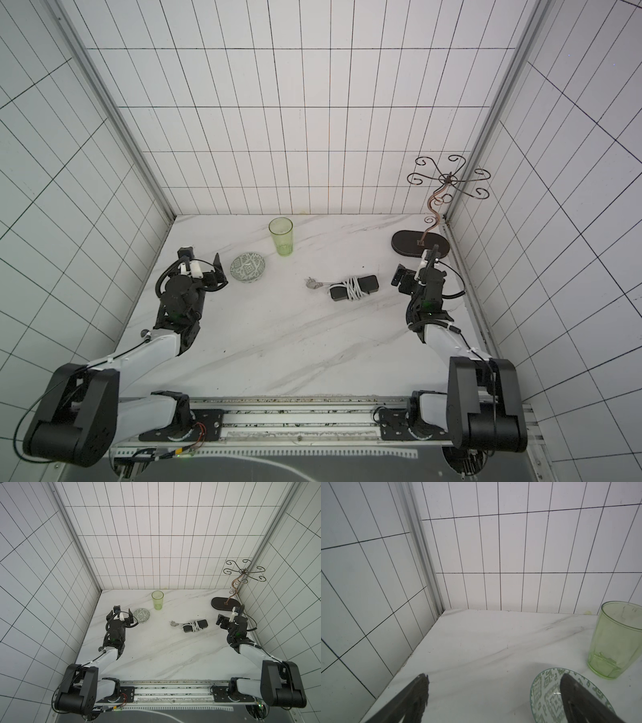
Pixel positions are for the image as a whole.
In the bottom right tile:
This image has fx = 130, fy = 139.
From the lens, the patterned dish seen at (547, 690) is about 8.8in away.
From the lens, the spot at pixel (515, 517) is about 14.4in away.
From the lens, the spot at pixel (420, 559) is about 18.1in away.
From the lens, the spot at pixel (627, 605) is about 9.3in away.
